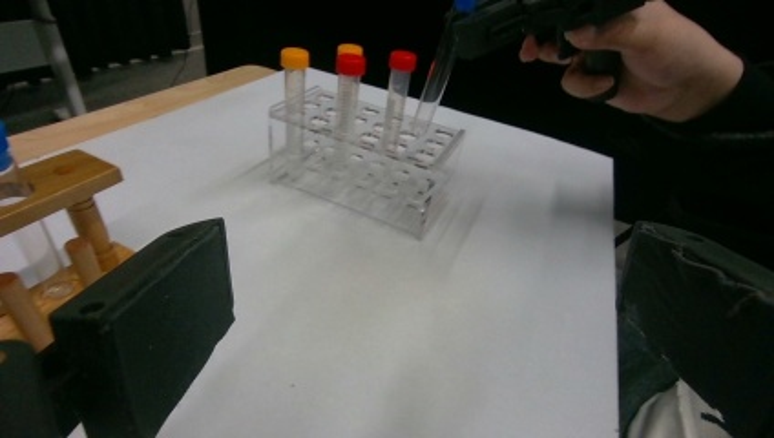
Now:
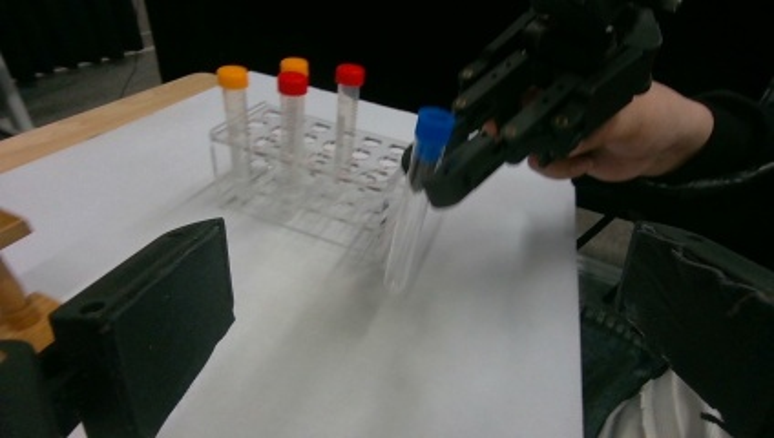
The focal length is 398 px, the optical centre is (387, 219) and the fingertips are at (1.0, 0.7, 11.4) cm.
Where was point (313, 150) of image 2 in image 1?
[363, 131]
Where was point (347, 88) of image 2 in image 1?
[399, 73]
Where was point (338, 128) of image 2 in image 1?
[387, 112]
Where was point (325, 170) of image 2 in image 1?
[374, 150]
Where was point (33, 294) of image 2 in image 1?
[114, 242]
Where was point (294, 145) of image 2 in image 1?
[347, 125]
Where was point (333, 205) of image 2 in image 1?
[379, 183]
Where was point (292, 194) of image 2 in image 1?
[342, 171]
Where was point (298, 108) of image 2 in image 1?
[350, 93]
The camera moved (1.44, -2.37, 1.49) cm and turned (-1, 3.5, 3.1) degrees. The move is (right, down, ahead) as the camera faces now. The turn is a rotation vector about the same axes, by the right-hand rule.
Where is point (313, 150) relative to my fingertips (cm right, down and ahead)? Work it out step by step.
In image 1: (363, 131)
Lens distortion: small
Without the rotation = (363, 131) rotated by (1, -3.5, -3.1) degrees = (333, 125)
Disparity in y = 125 - 150 = -25 px
Pixels from centre = 125 - 219 = -94 px
Depth = (focal length * move down - pixels from centre * move ahead) / disparity = (398 * (-2.37) - (-94) * 1.49) / (-25) = (-943.26 - (-140.06)) / (-25) = -803.2 / (-25) = 32.1 cm
Right of the camera = (x - centre x) * depth / focal length = (313 - 387) * 32.1 / 398 = -6.0 cm
Down from the camera = (y - centre y) * depth / focal length = (150 - 219) * 32.1 / 398 = -5.6 cm
From the fingertips = (right, down, depth) - fingertips = (-6.0, -5.6, 32.1) - (1.0, 0.7, 11.4) = (-7.0, -6.3, 20.7) cm
Between the fingers? no
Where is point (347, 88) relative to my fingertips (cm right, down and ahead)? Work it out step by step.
In image 1: (399, 73)
Lens distortion: small
Without the rotation = (399, 73) rotated by (1, -3.5, -3.1) degrees = (367, 65)
Disparity in y = 65 - 88 = -23 px
Pixels from centre = 65 - 219 = -154 px
Depth = (focal length * move down - pixels from centre * move ahead) / disparity = (398 * (-2.37) - (-154) * 1.49) / (-23) = (-943.26 - (-229.46)) / (-23) = -713.8 / (-23) = 31.0 cm
Right of the camera = (x - centre x) * depth / focal length = (347 - 387) * 31.0 / 398 = -3.1 cm
Down from the camera = (y - centre y) * depth / focal length = (88 - 219) * 31.0 / 398 = -10.2 cm
From the fingertips = (right, down, depth) - fingertips = (-3.1, -10.2, 31.0) - (1.0, 0.7, 11.4) = (-4.1, -10.9, 19.6) cm
Between the fingers? no
